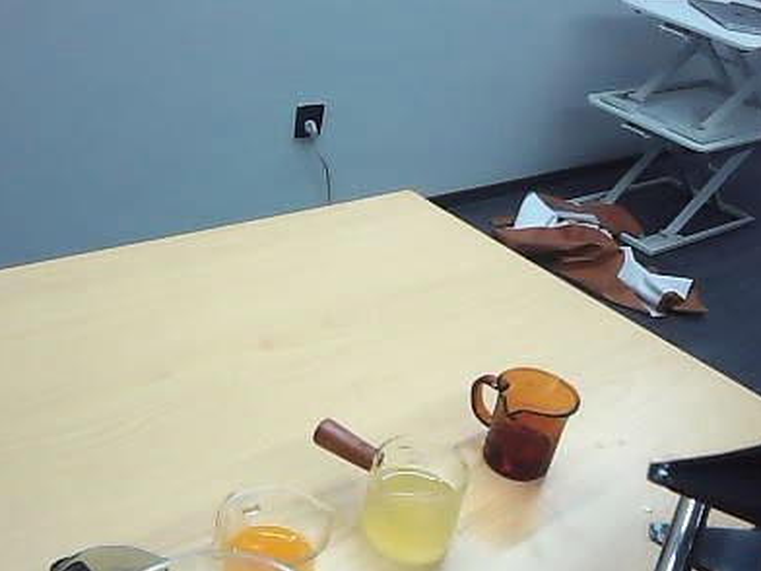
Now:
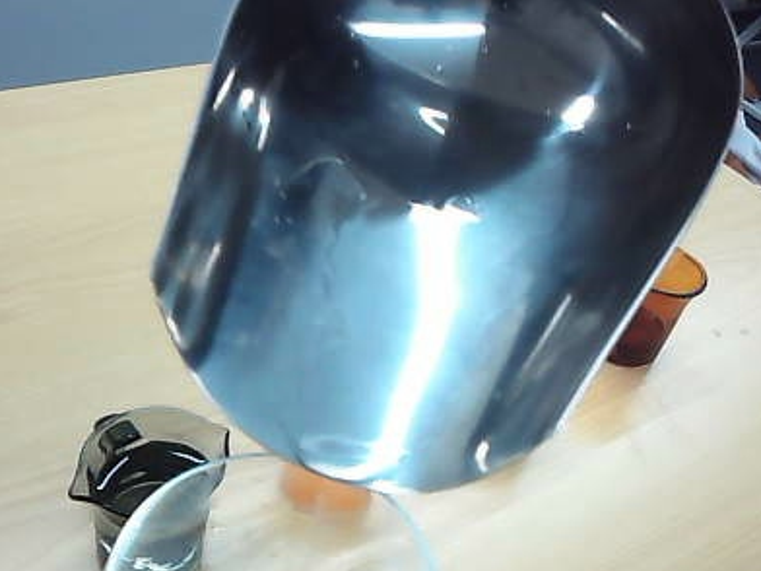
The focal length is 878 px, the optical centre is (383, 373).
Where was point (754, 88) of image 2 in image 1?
[638, 225]
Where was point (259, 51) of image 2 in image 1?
moved
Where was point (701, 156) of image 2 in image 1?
moved
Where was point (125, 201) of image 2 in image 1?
[67, 369]
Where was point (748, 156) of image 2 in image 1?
[639, 286]
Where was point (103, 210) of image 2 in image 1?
[47, 379]
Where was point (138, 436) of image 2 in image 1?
out of view
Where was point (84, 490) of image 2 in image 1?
out of view
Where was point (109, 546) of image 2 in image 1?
out of view
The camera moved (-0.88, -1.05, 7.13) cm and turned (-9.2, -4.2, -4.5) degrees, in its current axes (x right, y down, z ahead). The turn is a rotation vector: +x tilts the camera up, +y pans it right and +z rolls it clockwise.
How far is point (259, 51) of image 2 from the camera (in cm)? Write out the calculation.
In image 1: it moved, so can't triangulate
Depth ~ 21.4 cm
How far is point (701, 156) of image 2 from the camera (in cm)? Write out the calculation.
In image 1: it moved, so can't triangulate
Depth ~ 21.4 cm
